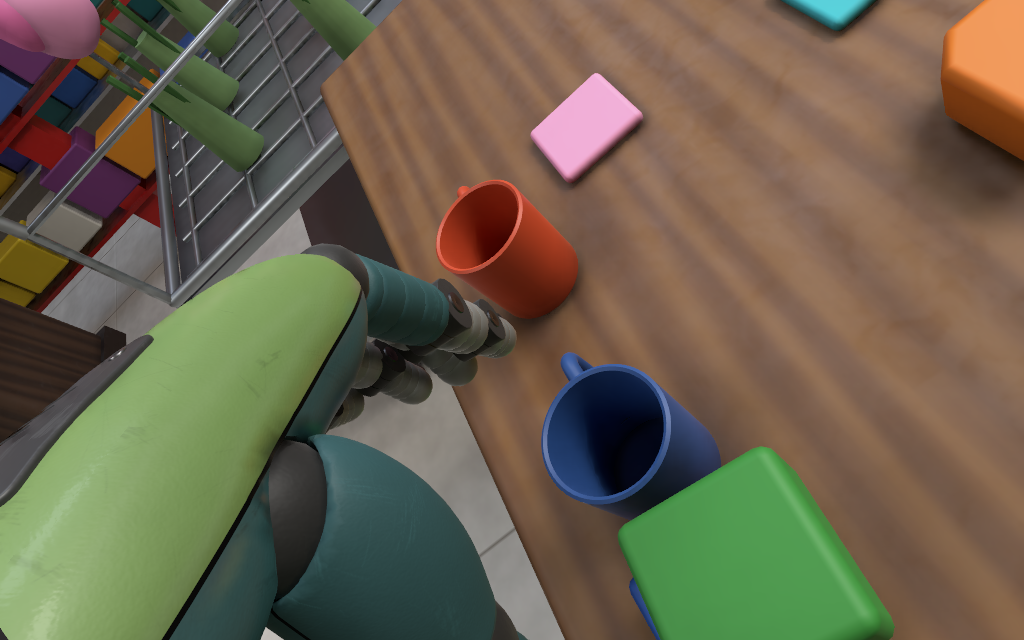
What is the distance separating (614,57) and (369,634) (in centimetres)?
62.3

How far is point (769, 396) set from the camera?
1.405 ft

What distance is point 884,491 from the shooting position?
372 mm

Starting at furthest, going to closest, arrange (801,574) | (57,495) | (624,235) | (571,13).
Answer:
1. (571,13)
2. (624,235)
3. (801,574)
4. (57,495)

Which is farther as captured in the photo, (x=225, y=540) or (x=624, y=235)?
(x=624, y=235)

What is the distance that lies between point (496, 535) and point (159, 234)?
2402mm

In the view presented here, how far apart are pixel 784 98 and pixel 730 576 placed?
1.195 ft

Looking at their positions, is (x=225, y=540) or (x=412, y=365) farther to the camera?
(x=412, y=365)

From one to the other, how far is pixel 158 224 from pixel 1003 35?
2.933 metres

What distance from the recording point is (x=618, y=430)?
1.497ft

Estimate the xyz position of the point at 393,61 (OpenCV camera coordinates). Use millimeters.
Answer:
(-150, -327, 868)

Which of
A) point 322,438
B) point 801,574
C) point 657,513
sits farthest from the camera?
point 657,513

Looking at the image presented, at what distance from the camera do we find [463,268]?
0.542m

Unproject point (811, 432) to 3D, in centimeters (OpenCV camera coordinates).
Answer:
(17.7, 6.7, 40.6)

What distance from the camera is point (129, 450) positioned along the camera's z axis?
3.16 inches

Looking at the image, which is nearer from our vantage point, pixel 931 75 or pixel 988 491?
pixel 988 491

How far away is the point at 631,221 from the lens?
21.52 inches

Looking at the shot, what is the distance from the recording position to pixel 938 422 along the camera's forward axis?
0.371 metres

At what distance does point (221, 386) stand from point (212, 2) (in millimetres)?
4026

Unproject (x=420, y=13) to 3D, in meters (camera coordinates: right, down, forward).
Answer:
(-0.117, -0.393, 0.879)

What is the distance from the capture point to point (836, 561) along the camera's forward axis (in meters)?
0.285

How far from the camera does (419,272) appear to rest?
67.0 cm

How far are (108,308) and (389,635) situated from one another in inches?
136.41
